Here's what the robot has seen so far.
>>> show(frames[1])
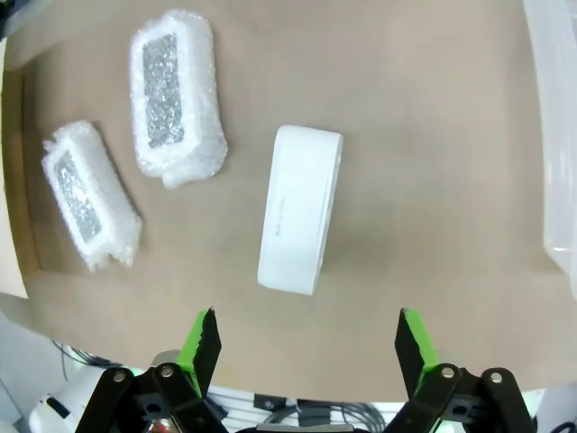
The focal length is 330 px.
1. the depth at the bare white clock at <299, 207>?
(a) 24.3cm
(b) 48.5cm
a
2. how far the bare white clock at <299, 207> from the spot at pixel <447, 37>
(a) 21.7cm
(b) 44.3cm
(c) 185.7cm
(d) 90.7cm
a
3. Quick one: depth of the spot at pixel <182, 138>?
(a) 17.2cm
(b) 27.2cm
b
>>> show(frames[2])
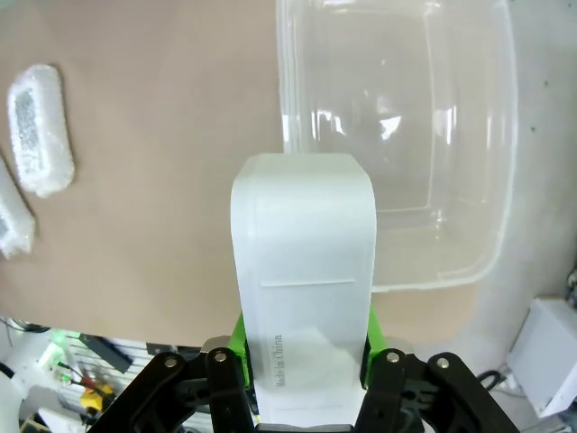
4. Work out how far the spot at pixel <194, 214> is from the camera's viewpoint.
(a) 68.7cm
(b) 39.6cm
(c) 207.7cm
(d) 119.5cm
b
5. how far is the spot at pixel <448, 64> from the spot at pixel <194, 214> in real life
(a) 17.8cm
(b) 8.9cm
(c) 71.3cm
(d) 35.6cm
d
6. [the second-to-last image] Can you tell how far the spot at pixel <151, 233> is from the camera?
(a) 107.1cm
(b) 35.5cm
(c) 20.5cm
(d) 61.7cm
b
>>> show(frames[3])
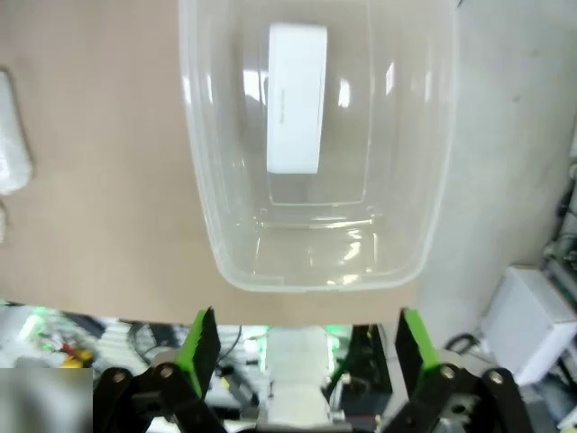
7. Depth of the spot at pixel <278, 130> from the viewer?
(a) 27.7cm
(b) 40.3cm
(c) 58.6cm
a
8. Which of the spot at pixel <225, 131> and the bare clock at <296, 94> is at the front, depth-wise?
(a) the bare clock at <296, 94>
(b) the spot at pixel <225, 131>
a
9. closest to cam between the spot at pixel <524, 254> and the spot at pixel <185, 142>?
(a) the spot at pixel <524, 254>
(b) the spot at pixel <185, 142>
b
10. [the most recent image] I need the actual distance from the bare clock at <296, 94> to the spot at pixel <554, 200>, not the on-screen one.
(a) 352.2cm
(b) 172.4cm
b
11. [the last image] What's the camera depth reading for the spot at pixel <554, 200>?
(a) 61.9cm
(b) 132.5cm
b
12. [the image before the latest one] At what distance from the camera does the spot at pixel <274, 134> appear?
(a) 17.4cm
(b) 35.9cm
b
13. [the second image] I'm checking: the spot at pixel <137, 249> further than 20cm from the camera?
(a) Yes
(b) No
a
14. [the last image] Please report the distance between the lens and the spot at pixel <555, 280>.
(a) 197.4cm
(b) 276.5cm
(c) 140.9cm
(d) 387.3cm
c
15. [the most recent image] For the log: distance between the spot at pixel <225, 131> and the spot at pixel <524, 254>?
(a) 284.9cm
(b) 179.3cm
b
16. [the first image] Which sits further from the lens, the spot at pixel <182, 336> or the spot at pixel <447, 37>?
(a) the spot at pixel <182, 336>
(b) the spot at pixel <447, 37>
a
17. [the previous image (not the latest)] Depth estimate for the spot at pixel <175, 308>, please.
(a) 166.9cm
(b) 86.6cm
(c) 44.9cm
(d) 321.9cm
c
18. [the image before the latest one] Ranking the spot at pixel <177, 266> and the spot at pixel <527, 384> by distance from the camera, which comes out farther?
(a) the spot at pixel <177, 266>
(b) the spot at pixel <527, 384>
b
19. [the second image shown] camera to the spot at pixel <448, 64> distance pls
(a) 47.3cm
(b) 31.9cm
b
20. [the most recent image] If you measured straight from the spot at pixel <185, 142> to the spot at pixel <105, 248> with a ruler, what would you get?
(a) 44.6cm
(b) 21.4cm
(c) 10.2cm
b
